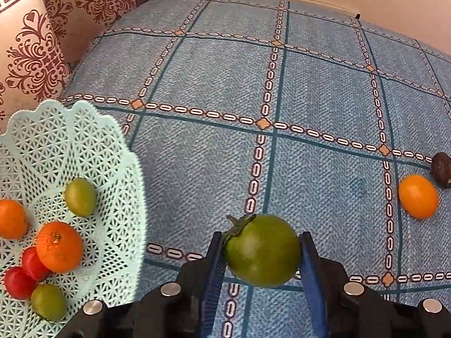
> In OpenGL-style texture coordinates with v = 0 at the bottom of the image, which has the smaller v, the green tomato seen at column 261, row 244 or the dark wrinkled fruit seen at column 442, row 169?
the green tomato
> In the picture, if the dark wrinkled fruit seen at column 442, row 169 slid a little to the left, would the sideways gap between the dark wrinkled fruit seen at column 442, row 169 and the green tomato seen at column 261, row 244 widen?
no
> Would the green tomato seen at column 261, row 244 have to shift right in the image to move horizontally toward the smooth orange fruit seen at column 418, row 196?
yes
